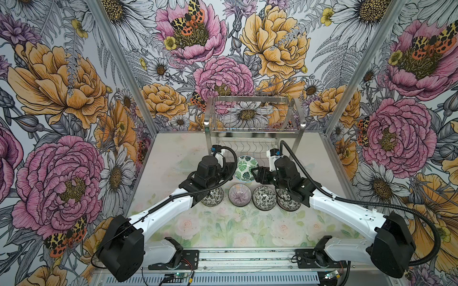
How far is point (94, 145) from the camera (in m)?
0.73
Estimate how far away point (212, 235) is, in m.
0.81
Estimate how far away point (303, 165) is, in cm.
106.5
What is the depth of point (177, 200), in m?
0.53
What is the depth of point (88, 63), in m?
0.69
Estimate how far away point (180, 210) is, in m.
0.54
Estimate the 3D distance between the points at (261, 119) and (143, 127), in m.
0.75
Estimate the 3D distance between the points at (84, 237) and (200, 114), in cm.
80.8
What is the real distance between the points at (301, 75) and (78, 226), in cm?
118.4
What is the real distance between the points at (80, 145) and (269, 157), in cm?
70.9
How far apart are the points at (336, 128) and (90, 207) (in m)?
1.38
